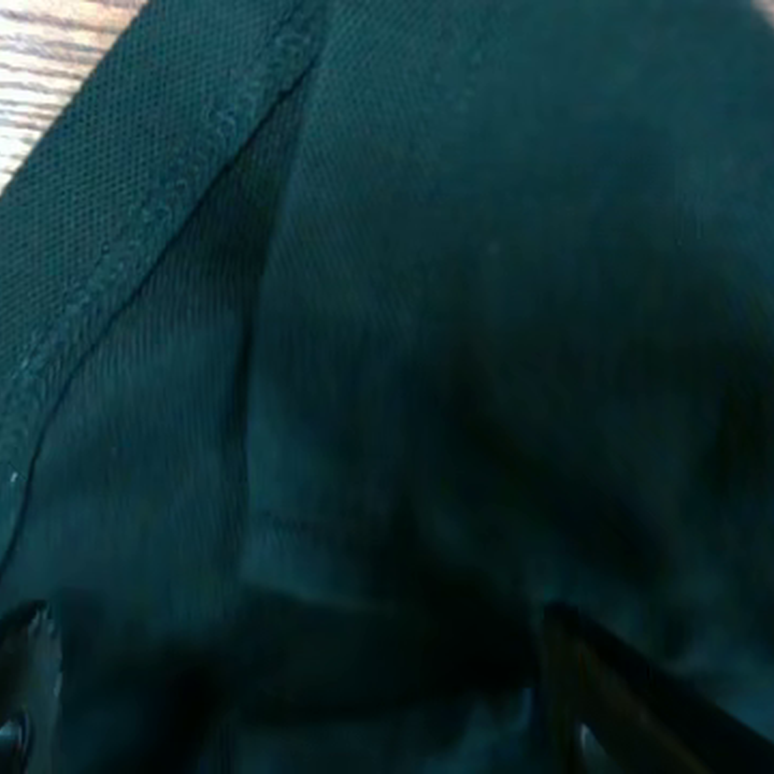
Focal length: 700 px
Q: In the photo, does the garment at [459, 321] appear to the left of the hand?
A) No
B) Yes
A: A
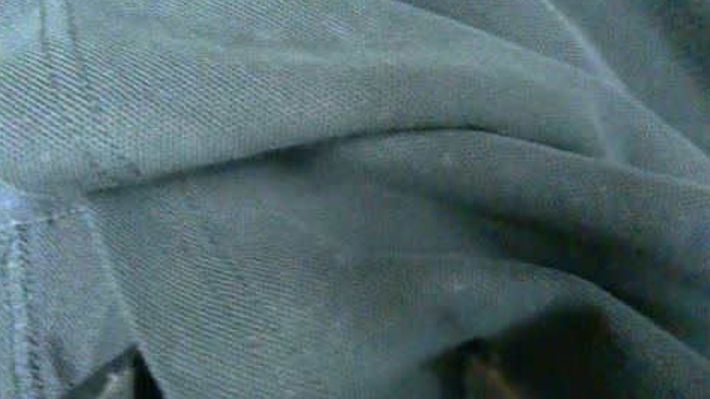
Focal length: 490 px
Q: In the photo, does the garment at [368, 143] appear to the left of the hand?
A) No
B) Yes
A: A
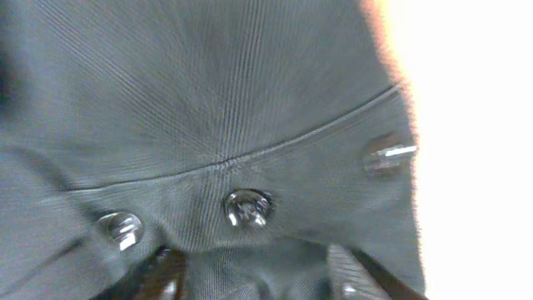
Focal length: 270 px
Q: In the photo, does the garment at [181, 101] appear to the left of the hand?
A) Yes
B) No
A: A
